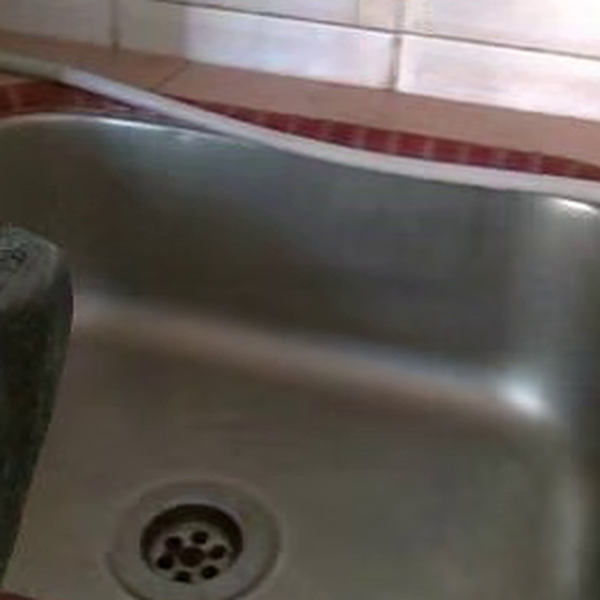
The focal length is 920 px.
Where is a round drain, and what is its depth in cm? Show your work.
Pixel: (198, 543)
Edge pixels: (113, 546), (275, 546)
Size in pixels = 275 − 113 = 162 px
Physical size ≈ 7.8 cm
Distance from the camera = focal length × physical size / size in pixels = 920 × 7.8 / 162 = 44.3 cm
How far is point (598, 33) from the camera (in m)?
0.500
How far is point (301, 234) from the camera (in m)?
0.503
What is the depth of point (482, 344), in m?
0.493
